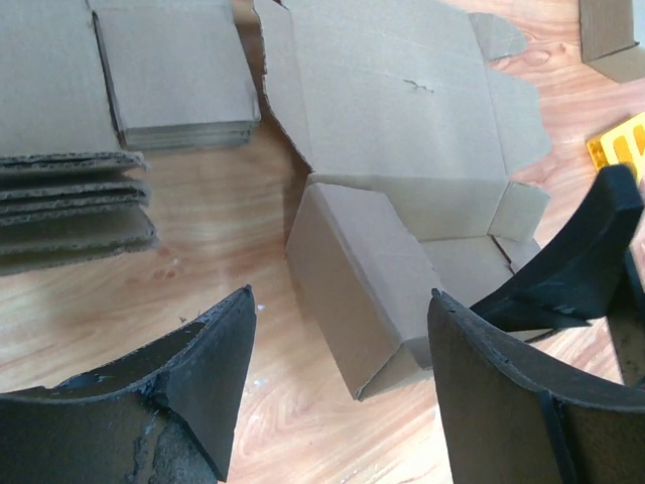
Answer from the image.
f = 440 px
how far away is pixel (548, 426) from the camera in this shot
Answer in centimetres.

6.1 cm

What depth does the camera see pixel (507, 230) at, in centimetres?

32.5 cm

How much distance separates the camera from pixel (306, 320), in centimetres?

25.2 cm

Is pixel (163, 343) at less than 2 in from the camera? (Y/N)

N

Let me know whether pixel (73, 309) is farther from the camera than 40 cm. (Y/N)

N

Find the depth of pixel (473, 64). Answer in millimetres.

322 mm

